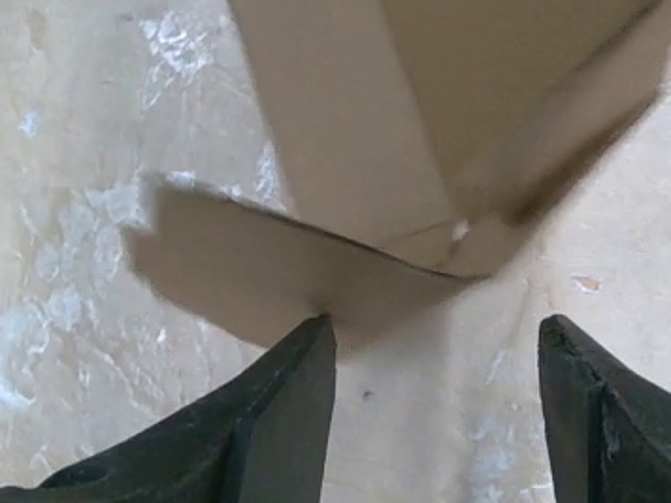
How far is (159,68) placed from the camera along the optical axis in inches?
9.66

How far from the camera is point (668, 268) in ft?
0.688

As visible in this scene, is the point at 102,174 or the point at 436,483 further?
the point at 102,174

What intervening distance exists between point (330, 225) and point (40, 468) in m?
0.114

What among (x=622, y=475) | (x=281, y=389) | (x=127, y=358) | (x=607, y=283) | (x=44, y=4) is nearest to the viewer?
(x=622, y=475)

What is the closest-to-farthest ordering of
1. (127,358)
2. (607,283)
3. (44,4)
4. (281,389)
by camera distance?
(281,389)
(607,283)
(127,358)
(44,4)

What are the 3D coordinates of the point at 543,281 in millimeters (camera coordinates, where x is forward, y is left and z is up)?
(216, -62, -9)

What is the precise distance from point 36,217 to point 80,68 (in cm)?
5.0

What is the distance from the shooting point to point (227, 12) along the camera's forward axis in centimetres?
24.4

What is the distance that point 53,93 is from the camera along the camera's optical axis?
0.251 metres

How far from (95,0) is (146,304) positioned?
0.332 feet

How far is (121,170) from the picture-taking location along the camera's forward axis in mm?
243

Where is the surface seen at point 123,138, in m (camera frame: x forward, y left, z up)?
(0.244, 0.066, 0.036)

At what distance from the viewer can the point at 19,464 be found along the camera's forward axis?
0.775 feet

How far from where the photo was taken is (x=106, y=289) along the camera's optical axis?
239mm

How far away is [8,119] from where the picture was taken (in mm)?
252

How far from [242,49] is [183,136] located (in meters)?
0.033

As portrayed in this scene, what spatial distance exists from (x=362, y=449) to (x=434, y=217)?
0.071 m

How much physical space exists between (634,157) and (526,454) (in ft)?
0.312

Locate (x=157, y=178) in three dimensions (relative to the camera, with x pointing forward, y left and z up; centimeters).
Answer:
(24.1, 5.5, 2.3)

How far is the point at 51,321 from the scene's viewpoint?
0.240m
